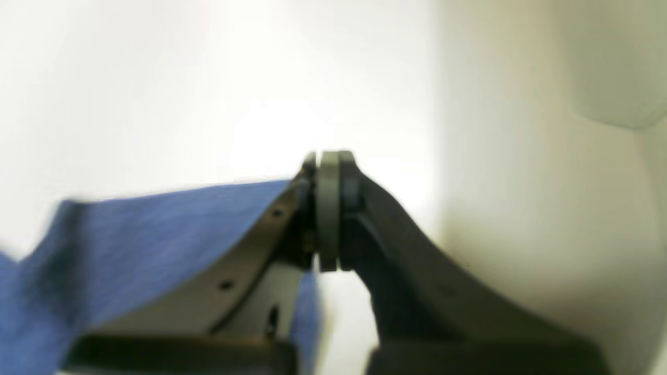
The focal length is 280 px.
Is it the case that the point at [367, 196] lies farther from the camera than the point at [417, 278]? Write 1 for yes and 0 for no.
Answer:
1
